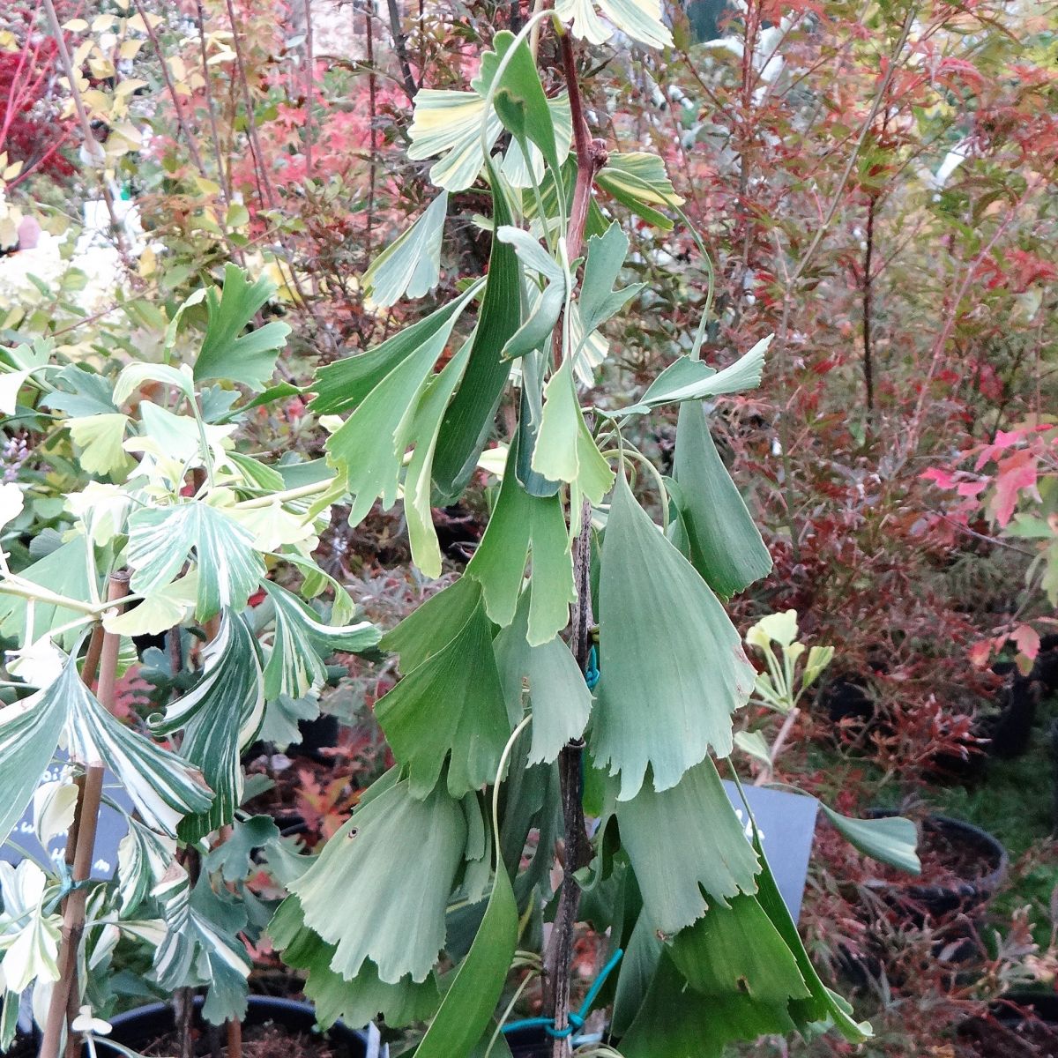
How wide is the variegated ginkgo leaf seen at (219, 720), so I know how far to open the claw? Use a full sentence. Answer: Measured across, the variegated ginkgo leaf seen at (219, 720) comes to 3.7 centimetres.
Of the two, the variegated ginkgo leaf seen at (219, 720) and the drooping leaf seen at (481, 364), which is closest to the camera? Use a full sentence. Answer: Between the variegated ginkgo leaf seen at (219, 720) and the drooping leaf seen at (481, 364), the lens is nearest to the drooping leaf.
The drooping leaf seen at (481, 364) — how long is it? Use a full sentence. Answer: Along its longest axis, the drooping leaf seen at (481, 364) measures 9.2 centimetres.
The variegated ginkgo leaf seen at (219, 720): how long? Use a full sentence. Answer: The object referred to as the variegated ginkgo leaf seen at (219, 720) is roughly 7.8 centimetres long.
Which one is more in the foreground, the fan-shaped green leaf seen at (655, 675) or the blue plant label seen at (781, 835)? Use a full sentence. Answer: When the fan-shaped green leaf seen at (655, 675) and the blue plant label seen at (781, 835) are compared by distance to the camera, the closer is the fan-shaped green leaf.
How long is the fan-shaped green leaf seen at (655, 675) in reality? Use a full sentence. Answer: The maximum extent of the fan-shaped green leaf seen at (655, 675) is roughly 9.2 centimetres.
